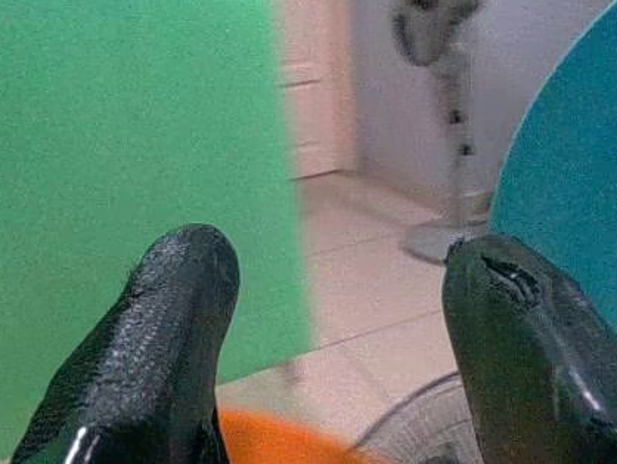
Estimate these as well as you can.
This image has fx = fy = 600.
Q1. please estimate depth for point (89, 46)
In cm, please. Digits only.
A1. 32.5

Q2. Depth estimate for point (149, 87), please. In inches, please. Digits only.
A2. 13.6

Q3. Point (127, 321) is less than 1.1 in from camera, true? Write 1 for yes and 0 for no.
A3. 0

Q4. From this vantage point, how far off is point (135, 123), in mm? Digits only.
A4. 350

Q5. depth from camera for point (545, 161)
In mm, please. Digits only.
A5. 204

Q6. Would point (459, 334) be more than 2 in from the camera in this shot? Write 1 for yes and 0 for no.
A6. 1

